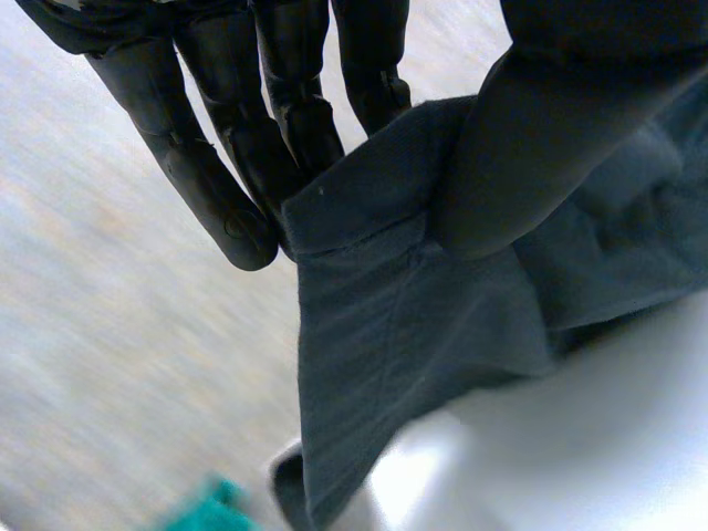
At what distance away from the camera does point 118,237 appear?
549 mm

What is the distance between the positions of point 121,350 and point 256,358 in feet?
0.571

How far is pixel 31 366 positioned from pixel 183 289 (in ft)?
0.658

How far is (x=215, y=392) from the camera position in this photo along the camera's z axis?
60.3cm

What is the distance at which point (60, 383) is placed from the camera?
54.3 centimetres

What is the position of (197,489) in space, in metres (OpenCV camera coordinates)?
(-0.222, 0.311, 0.608)

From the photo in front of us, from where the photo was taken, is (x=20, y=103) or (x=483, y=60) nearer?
(x=20, y=103)

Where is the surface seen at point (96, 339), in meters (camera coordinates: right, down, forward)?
(-0.330, 0.089, 0.551)

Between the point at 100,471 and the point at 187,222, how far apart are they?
1.144ft

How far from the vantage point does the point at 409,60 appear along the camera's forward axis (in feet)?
2.187

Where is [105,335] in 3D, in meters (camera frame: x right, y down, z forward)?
(-0.320, 0.086, 0.554)

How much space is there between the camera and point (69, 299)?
53.7 centimetres

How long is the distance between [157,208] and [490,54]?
0.567 meters

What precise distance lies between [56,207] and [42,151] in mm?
69

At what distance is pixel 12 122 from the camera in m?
0.509

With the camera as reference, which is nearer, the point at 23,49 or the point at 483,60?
the point at 23,49

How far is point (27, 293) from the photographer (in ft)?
1.718

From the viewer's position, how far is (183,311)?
0.579 metres

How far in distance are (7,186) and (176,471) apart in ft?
1.389

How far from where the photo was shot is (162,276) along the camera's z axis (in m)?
0.568
